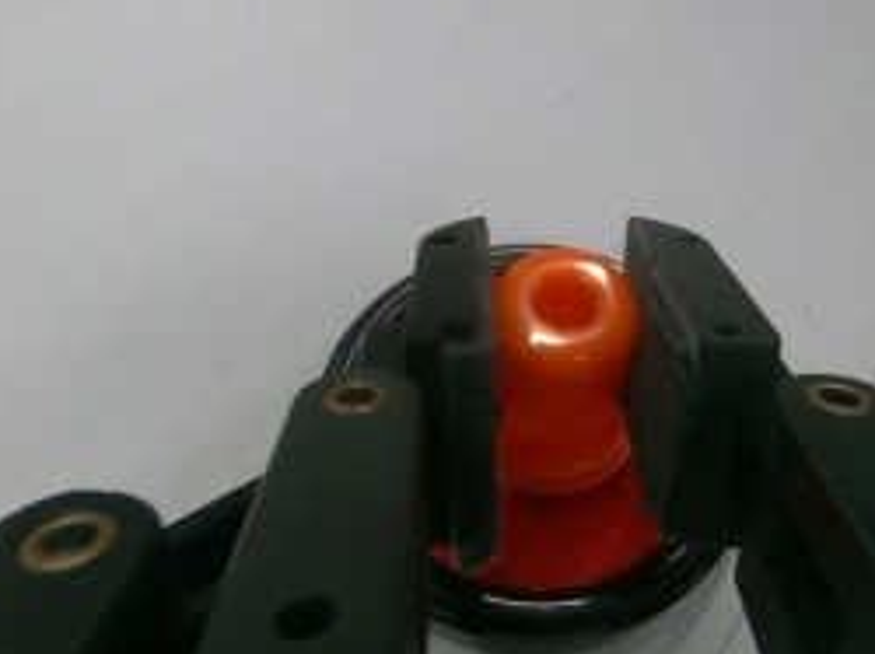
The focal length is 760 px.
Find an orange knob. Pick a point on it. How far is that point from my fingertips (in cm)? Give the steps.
Where the fingertips would meet: at (537, 327), depth ≈ 10.8 cm
Orange knob: at (561, 295), depth ≈ 9.5 cm
Ahead = object depth - fingertip depth = 9.5 - 10.8 = -1.3 cm
Right of the fingertips ≈ 0.3 cm
Down from the fingertips ≈ -0.4 cm
Straight-line distance = √(ahead² + right² + down²) = √((-1.3)² + 0.3² + (-0.4)²) = 1.4 cm
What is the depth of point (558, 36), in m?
0.186
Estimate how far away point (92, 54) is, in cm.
17.8
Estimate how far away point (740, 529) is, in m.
0.082
